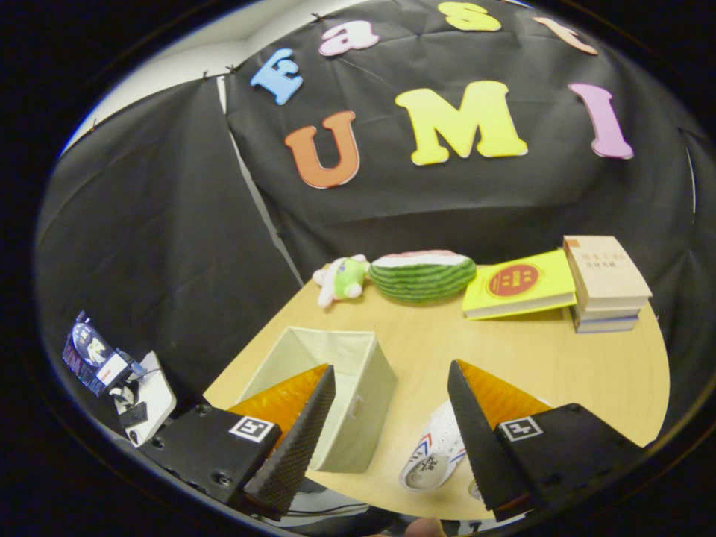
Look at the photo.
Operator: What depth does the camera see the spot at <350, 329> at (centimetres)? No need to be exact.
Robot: 65
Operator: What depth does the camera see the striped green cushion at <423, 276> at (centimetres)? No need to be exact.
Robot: 58
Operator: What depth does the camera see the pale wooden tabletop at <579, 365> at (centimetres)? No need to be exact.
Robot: 29
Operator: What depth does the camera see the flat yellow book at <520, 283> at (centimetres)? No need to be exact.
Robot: 46
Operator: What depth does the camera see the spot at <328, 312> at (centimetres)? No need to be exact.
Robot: 75
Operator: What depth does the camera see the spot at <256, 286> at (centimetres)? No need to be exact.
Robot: 120
